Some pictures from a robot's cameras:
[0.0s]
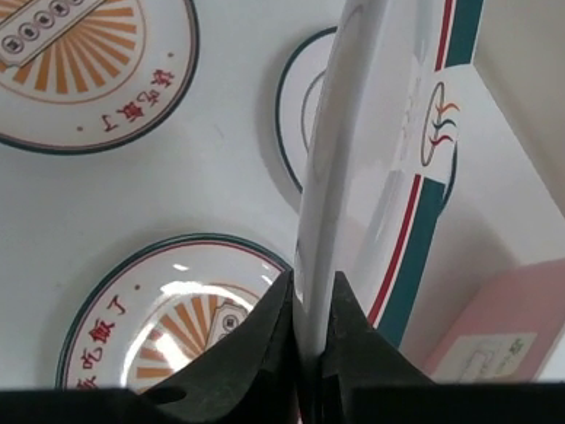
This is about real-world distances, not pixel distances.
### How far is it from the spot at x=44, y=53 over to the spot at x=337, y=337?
roughly 12.9in

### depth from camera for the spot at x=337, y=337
roughly 3.8in

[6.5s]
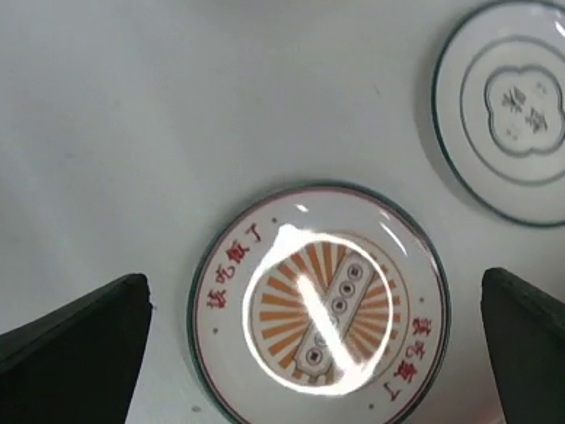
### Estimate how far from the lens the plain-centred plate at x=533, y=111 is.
roughly 17.1in

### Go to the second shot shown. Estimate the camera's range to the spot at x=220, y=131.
roughly 15.5in

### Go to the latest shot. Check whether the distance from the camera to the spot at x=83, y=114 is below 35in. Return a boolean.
true

